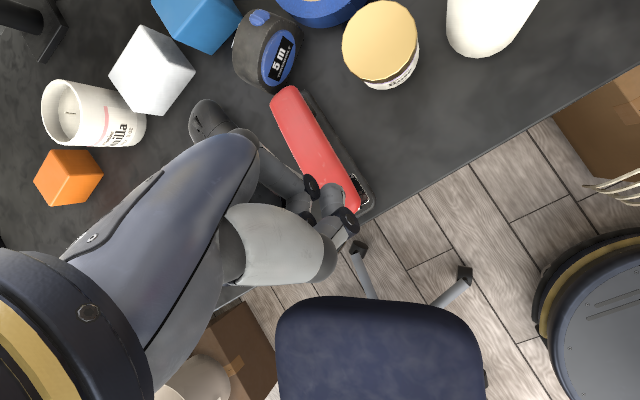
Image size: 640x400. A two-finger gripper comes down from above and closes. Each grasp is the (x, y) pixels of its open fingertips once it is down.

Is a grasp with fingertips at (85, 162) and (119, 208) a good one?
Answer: No

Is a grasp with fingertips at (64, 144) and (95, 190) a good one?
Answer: Yes

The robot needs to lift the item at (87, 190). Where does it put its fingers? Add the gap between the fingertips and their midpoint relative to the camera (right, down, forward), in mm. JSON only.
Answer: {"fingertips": [[72, 146], [74, 205]], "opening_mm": 90, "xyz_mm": [-369, -35, 459]}

